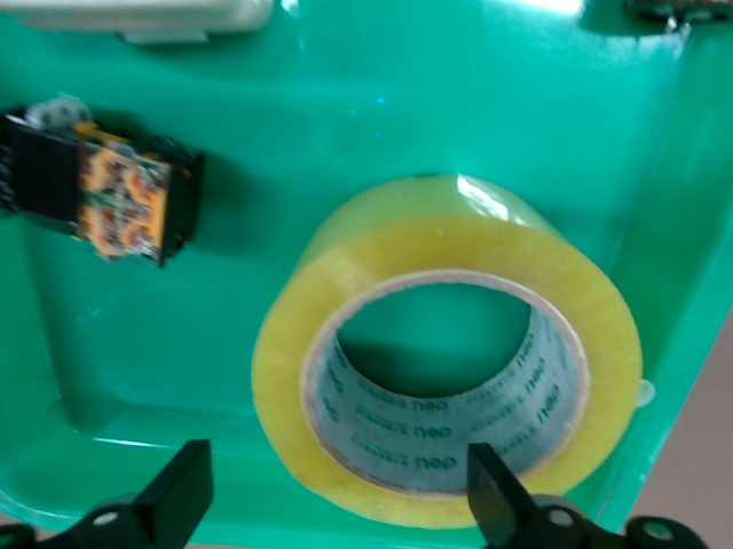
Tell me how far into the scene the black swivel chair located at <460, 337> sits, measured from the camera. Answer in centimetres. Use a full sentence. I can't answer that: there isn't a black swivel chair in the photo.
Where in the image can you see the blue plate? No blue plate in view, so I can't say.
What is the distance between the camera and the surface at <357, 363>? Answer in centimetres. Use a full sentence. Along the camera's viewing axis, the surface at <357, 363> is 18.1 cm out.
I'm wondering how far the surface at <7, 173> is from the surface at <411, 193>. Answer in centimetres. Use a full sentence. The distance separating the surface at <411, 193> and the surface at <7, 173> is roughly 11.3 cm.
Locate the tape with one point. <447, 371>
